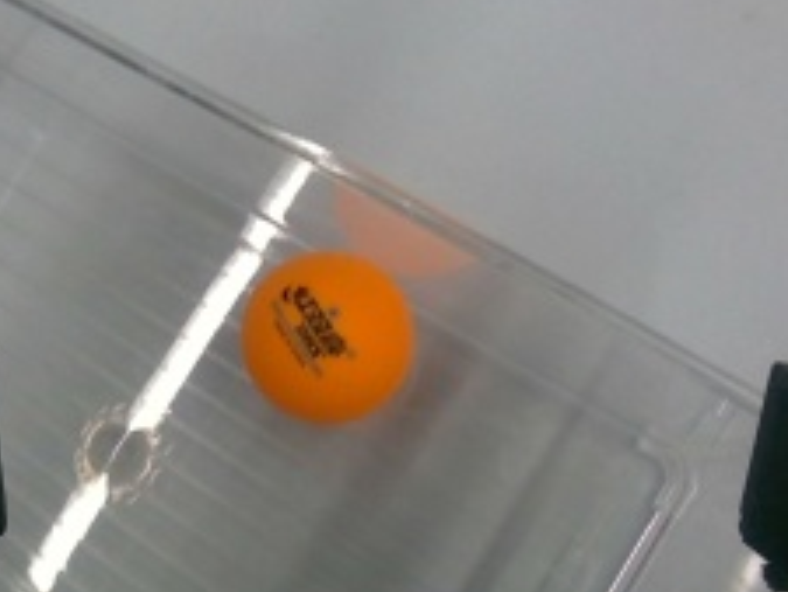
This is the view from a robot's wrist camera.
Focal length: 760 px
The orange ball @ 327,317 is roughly 3.8cm across.
